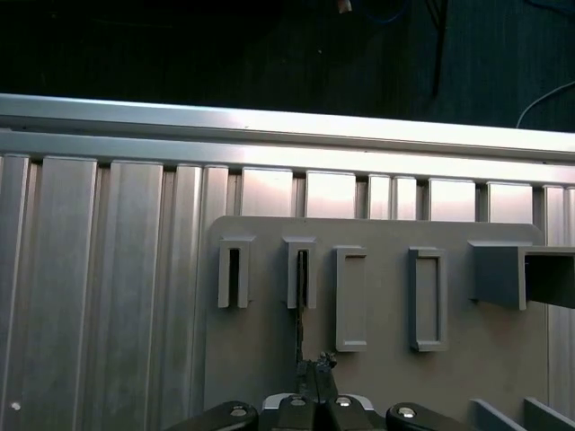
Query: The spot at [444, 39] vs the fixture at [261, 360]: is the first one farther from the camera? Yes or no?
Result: Yes
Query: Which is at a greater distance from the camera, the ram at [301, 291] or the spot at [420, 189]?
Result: The spot at [420, 189]
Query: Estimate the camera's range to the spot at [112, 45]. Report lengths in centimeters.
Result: Roughly 100.4 cm
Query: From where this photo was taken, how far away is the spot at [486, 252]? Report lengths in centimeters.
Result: Roughly 20.7 cm
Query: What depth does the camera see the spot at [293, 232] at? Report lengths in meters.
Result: Roughly 0.211 m
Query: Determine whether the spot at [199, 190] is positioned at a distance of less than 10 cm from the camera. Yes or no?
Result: No
